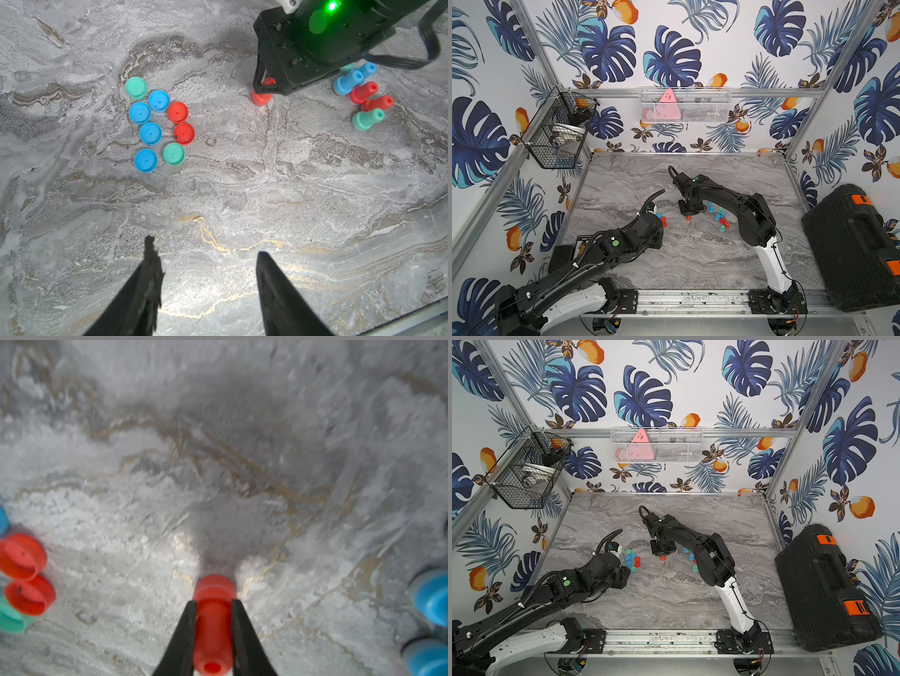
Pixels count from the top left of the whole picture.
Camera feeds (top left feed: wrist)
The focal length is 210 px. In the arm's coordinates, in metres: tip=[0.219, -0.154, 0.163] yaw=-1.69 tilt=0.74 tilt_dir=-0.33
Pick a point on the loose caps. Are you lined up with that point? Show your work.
Loose caps: pixel (150, 133)
Going straight down, the gripper lands at: (183, 228)
Offset right in the image ~ -0.044 m
Offset up in the image ~ 0.103 m
Image right, in the arm's axes = (cos(yaw), sin(yaw)) = (cos(-1.69), sin(-1.69)) = (-0.119, -0.993)
Image up, in the arm's axes = (-sin(yaw), cos(yaw)) = (0.993, -0.119)
Move = offset right * image right + offset up * image up = -0.044 * (-0.119, -0.993) + 0.103 * (0.993, -0.119) = (0.108, 0.031) m
Goal = tip + move = (0.219, -0.154) + (0.108, 0.031) = (0.327, -0.123) m
Length of the move = sqrt(0.108**2 + 0.031**2) = 0.112 m
Lined up (within 0.02 m)? 0.112 >= 0.02, so no
